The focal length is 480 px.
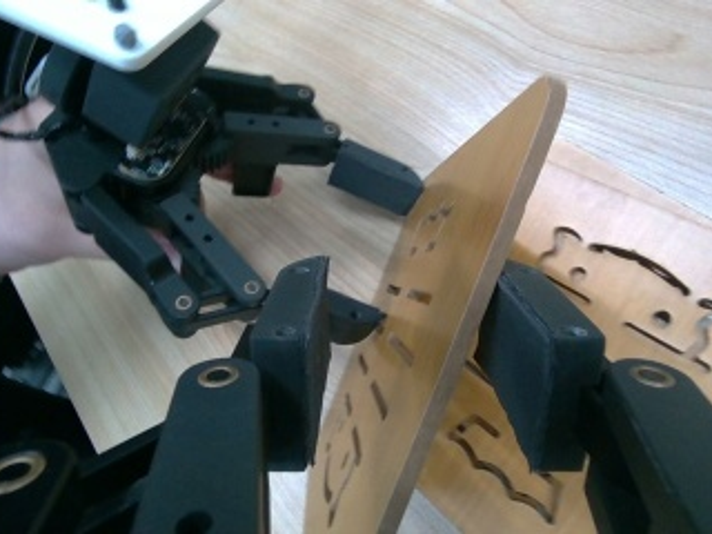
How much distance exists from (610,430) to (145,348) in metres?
0.301

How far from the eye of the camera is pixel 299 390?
0.074 m

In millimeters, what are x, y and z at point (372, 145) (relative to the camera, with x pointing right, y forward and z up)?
(9, 256, 64)

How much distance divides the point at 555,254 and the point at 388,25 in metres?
0.165

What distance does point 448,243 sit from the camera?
5.01 inches

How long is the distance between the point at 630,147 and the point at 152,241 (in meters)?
0.182

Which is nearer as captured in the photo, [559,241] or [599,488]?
[599,488]

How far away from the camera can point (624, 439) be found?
6.1 centimetres

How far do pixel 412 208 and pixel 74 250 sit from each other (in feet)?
0.460

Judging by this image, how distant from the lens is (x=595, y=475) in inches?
2.78

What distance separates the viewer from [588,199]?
184 mm

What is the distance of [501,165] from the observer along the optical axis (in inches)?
3.91

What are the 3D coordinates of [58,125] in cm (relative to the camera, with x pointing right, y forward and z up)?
(-9.8, 16.0, 4.7)

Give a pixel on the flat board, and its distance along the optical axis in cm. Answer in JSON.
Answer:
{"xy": [617, 292], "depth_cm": 17.1}

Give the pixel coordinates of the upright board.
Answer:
(441, 292)

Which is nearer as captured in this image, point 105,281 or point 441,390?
point 441,390

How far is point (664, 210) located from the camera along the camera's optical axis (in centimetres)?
17.0

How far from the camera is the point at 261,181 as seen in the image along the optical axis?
22.6 centimetres

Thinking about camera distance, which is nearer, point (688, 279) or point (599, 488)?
point (599, 488)
